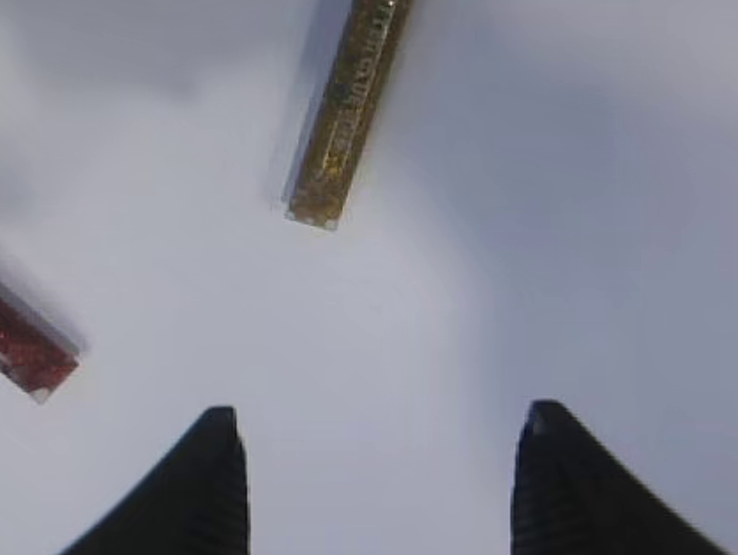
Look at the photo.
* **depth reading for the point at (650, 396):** 26.1 cm
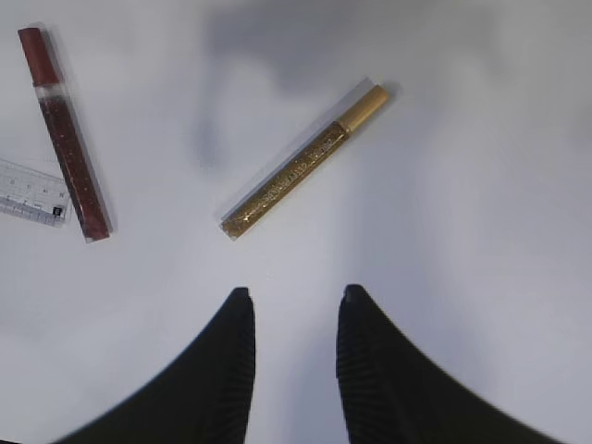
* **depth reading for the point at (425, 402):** 6.9 cm
